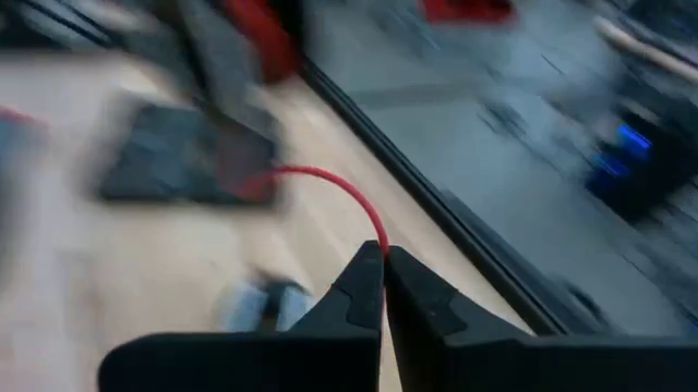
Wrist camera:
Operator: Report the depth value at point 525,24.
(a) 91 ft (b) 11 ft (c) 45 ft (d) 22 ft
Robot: b
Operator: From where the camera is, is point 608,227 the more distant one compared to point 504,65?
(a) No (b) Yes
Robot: a
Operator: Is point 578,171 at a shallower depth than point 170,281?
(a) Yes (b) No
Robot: b
